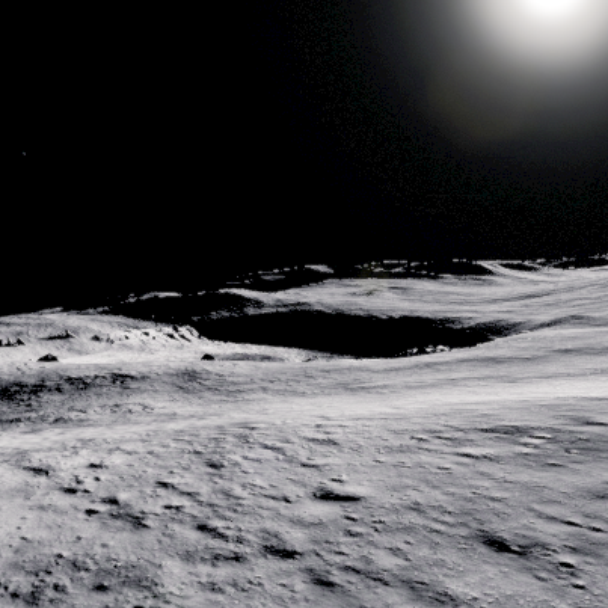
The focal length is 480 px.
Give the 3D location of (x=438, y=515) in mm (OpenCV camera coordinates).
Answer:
(3462, 5491, 11704)

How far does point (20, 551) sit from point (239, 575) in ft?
18.5

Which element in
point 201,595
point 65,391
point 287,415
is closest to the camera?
point 201,595

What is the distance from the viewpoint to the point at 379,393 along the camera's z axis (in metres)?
40.9

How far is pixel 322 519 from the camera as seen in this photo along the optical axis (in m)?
11.9

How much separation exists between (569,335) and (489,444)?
63.9m

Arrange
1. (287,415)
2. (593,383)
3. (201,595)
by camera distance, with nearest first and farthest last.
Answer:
1. (201,595)
2. (287,415)
3. (593,383)

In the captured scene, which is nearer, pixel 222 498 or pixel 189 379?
pixel 222 498

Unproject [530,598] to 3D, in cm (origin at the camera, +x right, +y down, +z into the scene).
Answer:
(426, 557, 830)

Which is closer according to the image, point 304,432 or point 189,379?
point 304,432

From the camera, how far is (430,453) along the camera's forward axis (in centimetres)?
1657

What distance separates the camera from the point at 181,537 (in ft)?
37.6

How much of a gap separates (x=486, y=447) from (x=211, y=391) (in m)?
40.9

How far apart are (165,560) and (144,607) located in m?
1.58

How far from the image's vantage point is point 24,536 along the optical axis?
12.1m

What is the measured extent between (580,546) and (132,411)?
142 ft

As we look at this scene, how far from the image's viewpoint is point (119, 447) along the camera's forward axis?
68.8 ft

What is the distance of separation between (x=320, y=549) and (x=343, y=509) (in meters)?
2.02

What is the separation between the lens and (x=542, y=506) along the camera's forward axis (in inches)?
462

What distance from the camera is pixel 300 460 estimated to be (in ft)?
54.9

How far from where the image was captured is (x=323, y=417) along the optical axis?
87.8 ft

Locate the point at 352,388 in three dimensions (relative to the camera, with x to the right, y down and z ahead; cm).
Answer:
(481, 862, 4651)

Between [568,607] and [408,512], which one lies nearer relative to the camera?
[568,607]
